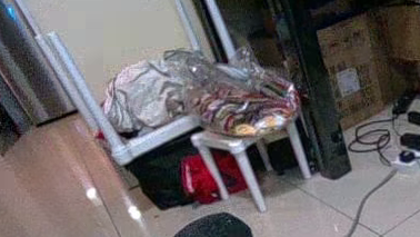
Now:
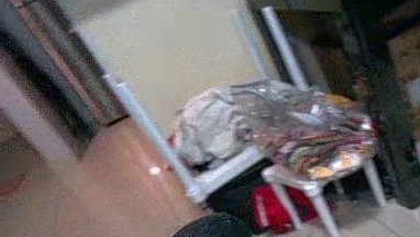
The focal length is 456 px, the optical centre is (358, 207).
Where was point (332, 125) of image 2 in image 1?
[258, 85]
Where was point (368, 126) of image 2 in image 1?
[292, 89]
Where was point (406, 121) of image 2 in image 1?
[329, 93]
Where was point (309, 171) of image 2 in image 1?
[234, 128]
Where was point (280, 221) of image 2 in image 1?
[207, 191]
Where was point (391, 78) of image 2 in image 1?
[316, 49]
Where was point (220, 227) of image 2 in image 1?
on the gripper
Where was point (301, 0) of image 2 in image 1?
out of view
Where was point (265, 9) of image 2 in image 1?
out of view
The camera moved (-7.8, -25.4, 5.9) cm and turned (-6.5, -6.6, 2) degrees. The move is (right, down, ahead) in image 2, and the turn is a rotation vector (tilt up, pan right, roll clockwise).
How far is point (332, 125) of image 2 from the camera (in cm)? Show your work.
Match in image 1: (258, 85)
Lens distortion: small
With the camera's turn undone = (258, 85) rotated by (6.5, 6.6, -2) degrees = (304, 33)
Disparity in y = 33 - 125 = -92 px
Pixels from centre = 33 - 207 = -174 px
Depth = (focal length · move down - pixels from centre · move ahead) / disparity = (456 · (-25.4) - (-174) · 5.9) / (-92) = (-11582.4 - (-1026.6)) / (-92) = -10555.8 / (-92) = 114.7 cm
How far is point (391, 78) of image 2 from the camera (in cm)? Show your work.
Match in image 1: (316, 49)
Lens distortion: small
With the camera's turn undone = (316, 49) rotated by (6.5, 6.6, -2) degrees = (361, -10)
Disparity in y = -10 - 78 = -88 px
Pixels from centre = -10 - 207 = -217 px
Depth = (focal length · move down - pixels from centre · move ahead) / disparity = (456 · (-25.4) - (-217) · 5.9) / (-88) = (-11582.4 - (-1280.3)) / (-88) = -10302.1 / (-88) = 117.1 cm
